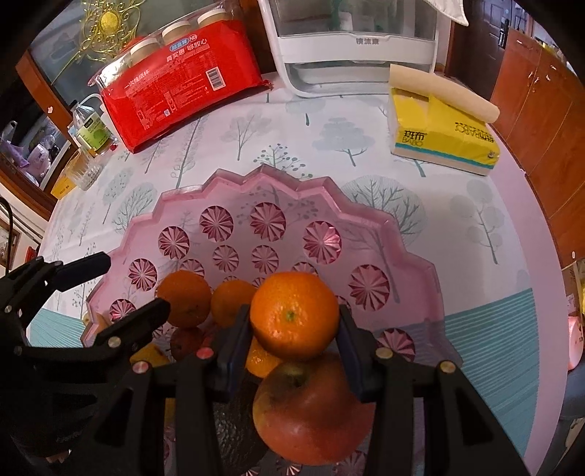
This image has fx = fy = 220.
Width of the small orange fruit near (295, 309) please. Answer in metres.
0.042
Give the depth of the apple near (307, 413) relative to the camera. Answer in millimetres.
79
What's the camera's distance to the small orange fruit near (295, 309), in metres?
0.095
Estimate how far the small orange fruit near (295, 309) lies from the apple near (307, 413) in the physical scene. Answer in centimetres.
4.9
